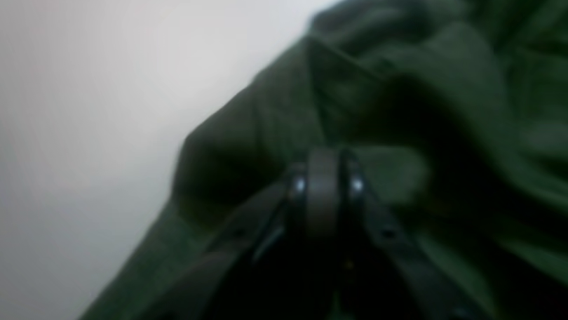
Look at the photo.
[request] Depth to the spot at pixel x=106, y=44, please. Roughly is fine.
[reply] 7in
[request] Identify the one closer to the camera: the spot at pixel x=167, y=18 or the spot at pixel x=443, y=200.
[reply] the spot at pixel x=443, y=200
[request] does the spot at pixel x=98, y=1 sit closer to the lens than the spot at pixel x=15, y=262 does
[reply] nope
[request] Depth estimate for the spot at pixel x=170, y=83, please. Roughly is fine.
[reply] 7in
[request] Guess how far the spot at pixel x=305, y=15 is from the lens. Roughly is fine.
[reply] 7in
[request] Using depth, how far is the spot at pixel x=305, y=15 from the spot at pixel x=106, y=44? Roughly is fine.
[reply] 4in
